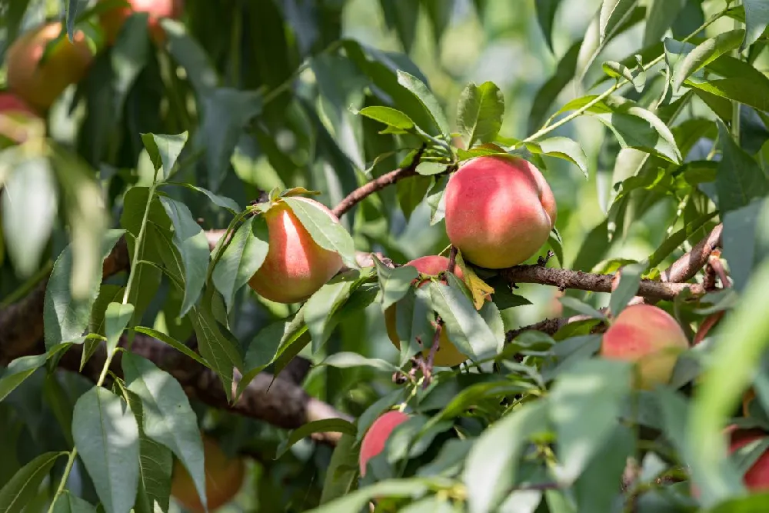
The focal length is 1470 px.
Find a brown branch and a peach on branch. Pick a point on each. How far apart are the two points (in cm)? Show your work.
Brown branch: at (377, 185), depth ≈ 103.9 cm
Peach on branch: at (498, 211), depth ≈ 94.0 cm
Difference across the image ≈ 8.0 cm
Depth difference = 103.9 - 94.0 = 9.9 cm
Straight-line distance = sqrt(difference across the image^2 + depth difference^2) = sqrt(8.0^2 + 9.9^2) = 12.7 cm
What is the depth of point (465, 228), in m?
0.949
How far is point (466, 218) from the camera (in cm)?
94.9
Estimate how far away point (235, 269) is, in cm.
88.7
